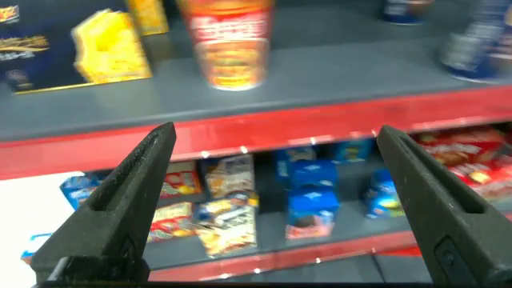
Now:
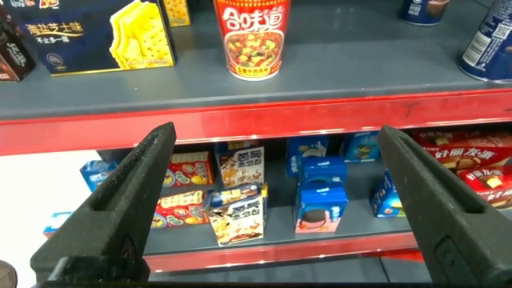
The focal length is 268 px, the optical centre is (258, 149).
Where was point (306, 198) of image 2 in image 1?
[296, 205]
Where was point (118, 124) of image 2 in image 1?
[92, 144]
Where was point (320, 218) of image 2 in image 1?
[310, 222]
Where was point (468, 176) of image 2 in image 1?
[456, 172]
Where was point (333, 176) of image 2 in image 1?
[322, 179]
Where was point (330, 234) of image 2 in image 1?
[322, 238]
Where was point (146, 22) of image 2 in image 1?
[116, 32]
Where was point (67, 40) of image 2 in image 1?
[32, 55]
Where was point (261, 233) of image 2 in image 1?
[253, 242]
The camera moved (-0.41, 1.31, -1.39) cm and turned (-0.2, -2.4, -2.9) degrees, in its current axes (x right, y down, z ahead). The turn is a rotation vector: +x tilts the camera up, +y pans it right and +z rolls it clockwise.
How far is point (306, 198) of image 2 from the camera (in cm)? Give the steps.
Same point in image 1: (296, 205)
Lens distortion: small
With the camera's turn undone = (296, 205) rotated by (0.2, 2.4, 2.9) degrees = (305, 207)
Shift in y = 207 - 198 = 9 px, too small to triangulate
Estimated depth: about 54.0 cm
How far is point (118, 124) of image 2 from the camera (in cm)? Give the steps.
Same point in image 1: (92, 144)
Lens distortion: small
With the camera's turn undone = (92, 144) rotated by (0.2, 2.4, 2.9) degrees = (108, 135)
Shift in y = 135 - 124 = 11 px
Pixels from centre = 135 - 149 = -14 px
Depth = (focal length * move down - pixels from centre * move ahead) / shift = (268 * 1.31 - (-14) * (-1.39)) / 11 = (351.08 - 19.46) / 11 = 331.62 / 11 = 30.1 cm
